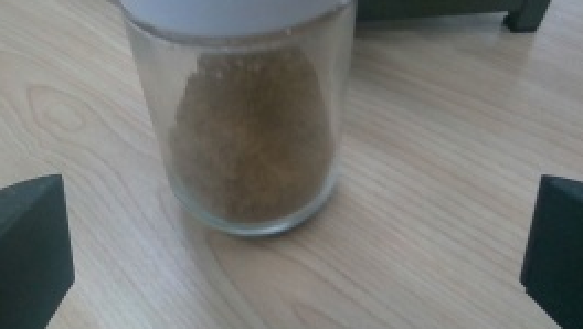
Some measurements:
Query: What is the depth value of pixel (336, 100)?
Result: around 12.6 cm
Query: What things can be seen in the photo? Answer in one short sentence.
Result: A lidded clear jar of brown powder or granules, part of a dark object behind it, and two dark gripper fingers are in view.
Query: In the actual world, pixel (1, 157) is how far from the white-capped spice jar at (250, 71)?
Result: around 13.0 cm
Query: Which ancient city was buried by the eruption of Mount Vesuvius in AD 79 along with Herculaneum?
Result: Pompeii
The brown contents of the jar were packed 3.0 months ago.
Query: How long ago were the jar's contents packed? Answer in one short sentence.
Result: The jar's contents were packed 3.0 months ago.
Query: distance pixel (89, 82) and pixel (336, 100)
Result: around 13.5 cm
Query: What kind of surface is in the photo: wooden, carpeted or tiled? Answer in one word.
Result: Wooden
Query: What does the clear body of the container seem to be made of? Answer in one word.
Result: Glass
